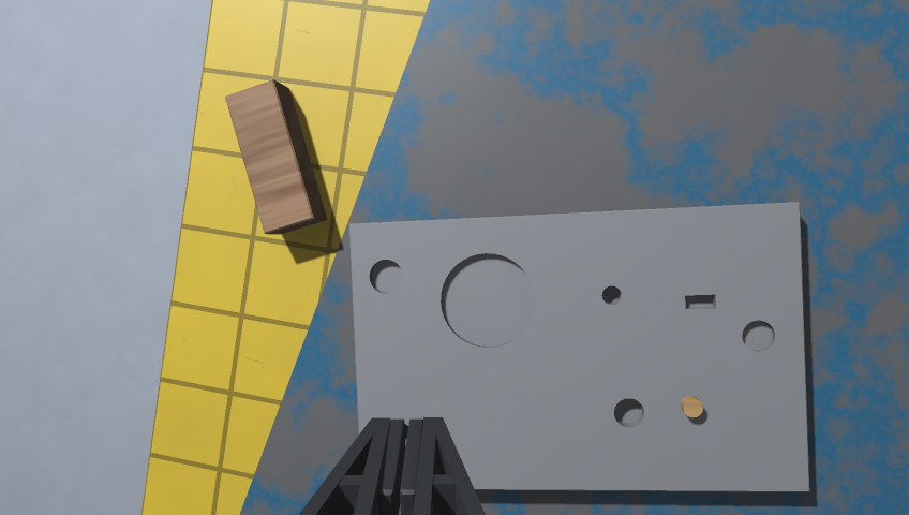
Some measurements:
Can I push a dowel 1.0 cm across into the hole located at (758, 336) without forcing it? Yes.
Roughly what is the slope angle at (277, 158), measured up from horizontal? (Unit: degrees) 0°.
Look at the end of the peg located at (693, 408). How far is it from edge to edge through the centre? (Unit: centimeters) 0.9 cm.
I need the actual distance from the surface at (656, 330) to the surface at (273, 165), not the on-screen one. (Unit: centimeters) 20.6 cm.
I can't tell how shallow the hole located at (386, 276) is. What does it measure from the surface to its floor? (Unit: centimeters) 0.5 cm.
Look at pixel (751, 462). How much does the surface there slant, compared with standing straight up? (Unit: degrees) 90°.
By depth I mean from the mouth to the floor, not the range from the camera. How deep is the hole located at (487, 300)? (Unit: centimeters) 0.4 cm.
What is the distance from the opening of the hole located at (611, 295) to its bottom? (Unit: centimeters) 0.9 cm.
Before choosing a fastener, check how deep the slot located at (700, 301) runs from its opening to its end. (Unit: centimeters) 0.6 cm.
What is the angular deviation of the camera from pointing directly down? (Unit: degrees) 8°.
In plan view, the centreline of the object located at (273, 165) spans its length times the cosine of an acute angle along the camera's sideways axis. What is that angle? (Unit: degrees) 74°.
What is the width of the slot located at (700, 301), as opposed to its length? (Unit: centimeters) 0.6 cm.
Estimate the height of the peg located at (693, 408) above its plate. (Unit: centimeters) 0.6 cm.
